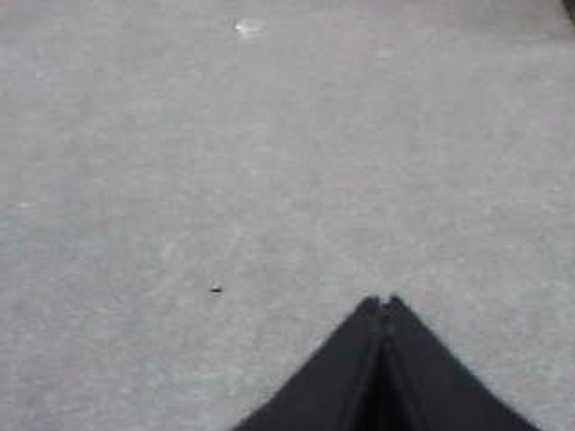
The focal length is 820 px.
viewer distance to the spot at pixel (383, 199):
31.3 centimeters
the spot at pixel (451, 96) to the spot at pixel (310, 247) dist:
11.3 centimeters
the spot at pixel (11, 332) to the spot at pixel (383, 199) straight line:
13.6 centimeters
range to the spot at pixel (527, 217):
29.5 centimeters
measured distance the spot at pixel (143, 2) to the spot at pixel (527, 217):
26.9 centimeters
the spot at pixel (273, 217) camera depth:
31.2 centimeters
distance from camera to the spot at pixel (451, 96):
36.1 centimeters
